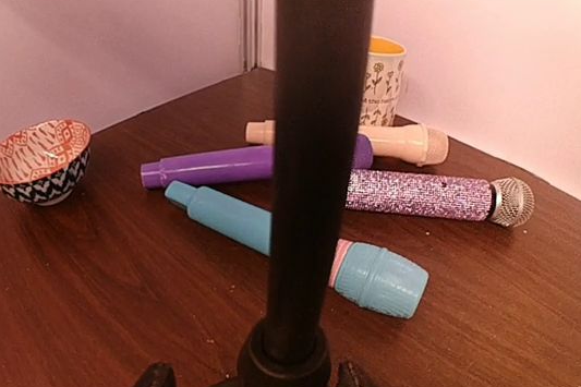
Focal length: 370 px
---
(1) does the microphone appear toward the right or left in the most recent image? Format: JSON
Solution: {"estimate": "right"}
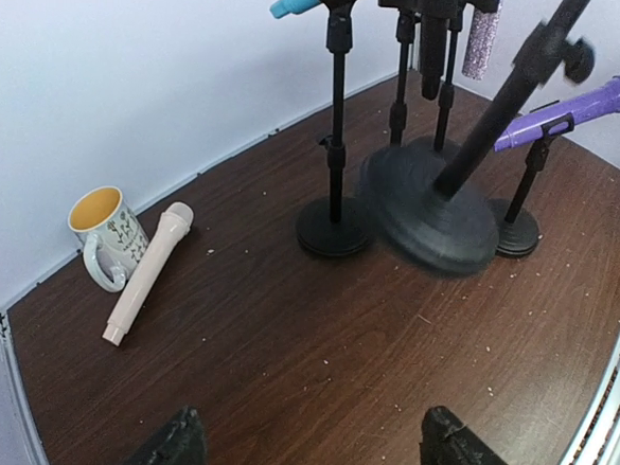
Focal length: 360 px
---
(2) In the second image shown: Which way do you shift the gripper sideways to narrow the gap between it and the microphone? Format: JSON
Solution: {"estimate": "right"}
